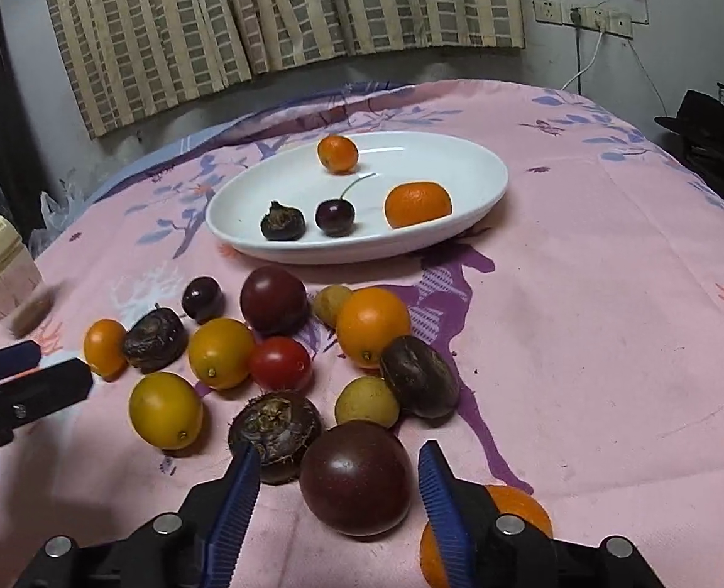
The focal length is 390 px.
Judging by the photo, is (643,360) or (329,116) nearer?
(643,360)

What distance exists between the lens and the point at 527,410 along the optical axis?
0.156 metres

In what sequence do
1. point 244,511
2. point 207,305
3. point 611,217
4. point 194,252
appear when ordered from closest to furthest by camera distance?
point 244,511
point 207,305
point 611,217
point 194,252

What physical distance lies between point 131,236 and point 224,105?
35.71 inches

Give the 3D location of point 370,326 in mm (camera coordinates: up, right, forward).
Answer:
(-15, 4, 175)

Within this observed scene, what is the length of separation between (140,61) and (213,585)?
55.33 inches

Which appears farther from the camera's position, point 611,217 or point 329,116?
point 329,116

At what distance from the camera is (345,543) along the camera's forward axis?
0.398 ft

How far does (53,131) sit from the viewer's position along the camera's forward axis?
1.116m

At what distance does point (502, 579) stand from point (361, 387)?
104 mm

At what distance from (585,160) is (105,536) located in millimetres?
505

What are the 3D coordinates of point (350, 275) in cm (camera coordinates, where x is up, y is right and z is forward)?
(1.2, -0.7, 25.3)

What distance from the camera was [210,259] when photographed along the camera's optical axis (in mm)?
305

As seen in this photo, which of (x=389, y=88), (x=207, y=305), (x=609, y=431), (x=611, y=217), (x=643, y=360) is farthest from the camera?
(x=389, y=88)

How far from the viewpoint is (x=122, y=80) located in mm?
940

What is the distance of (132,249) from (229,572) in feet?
1.282

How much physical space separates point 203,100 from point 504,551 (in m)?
1.356

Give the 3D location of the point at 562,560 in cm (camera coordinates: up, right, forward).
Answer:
(-5.5, 4.5, 6.1)

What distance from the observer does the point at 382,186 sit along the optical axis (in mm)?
356

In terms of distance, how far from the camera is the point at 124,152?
119.6 centimetres

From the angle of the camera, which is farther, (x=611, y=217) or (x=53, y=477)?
(x=611, y=217)

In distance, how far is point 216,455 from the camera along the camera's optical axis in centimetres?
16.2

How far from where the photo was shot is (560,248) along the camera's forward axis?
244 mm
